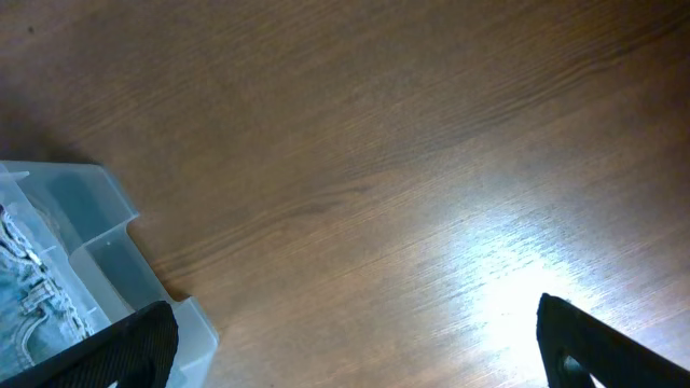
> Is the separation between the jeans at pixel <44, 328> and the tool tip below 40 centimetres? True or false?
true
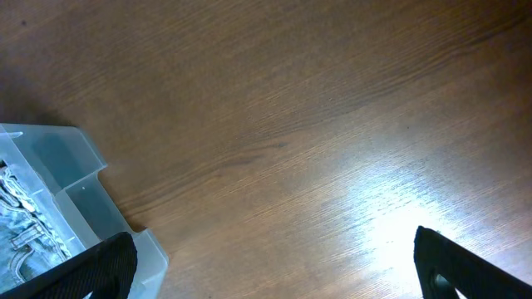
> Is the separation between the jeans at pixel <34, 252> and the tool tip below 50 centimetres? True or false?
true
